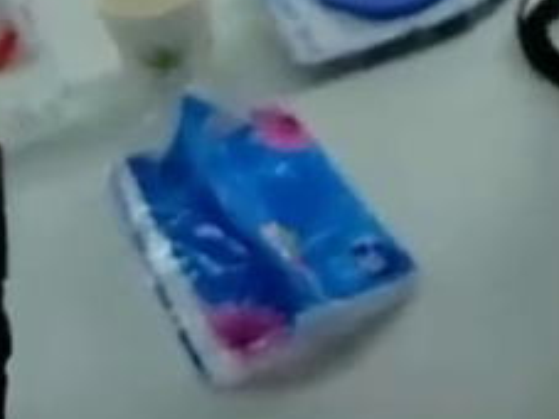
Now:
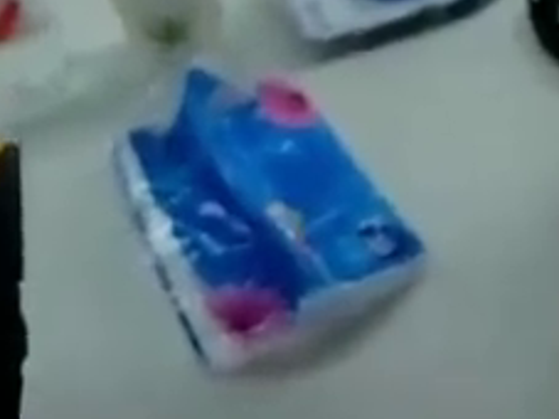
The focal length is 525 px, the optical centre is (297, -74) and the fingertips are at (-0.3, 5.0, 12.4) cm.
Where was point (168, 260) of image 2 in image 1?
[167, 279]
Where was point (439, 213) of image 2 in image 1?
[430, 231]
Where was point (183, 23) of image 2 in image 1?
[176, 51]
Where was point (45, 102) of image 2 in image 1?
[43, 128]
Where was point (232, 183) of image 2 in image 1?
[228, 206]
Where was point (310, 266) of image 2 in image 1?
[304, 284]
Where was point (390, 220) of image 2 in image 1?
[381, 239]
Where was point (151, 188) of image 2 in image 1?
[150, 211]
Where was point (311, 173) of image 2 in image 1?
[304, 194]
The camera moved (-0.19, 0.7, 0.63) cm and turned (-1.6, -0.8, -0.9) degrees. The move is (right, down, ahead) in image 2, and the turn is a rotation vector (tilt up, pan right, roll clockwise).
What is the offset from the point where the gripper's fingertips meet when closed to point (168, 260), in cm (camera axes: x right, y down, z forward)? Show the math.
Match in image 1: (167, 279)
Lens distortion: too large to triangulate
Estimated depth: about 18.6 cm
Right of the camera: about -5.5 cm
Down from the camera: about 14.2 cm
Offset = (right, down, depth) - fingertips = (-5.5, 14.2, 18.6) - (-0.3, 5.0, 12.4) = (-5.2, 9.2, 6.2) cm
Between the fingers? no
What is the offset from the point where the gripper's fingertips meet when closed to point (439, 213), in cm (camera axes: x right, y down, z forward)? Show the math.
Match in image 1: (430, 231)
Lens distortion: too large to triangulate
Estimated depth: about 21.3 cm
Right of the camera: about 6.7 cm
Down from the camera: about 13.4 cm
Offset = (right, down, depth) - fingertips = (6.7, 13.4, 21.3) - (-0.3, 5.0, 12.4) = (7.0, 8.4, 8.9) cm
Between the fingers? no
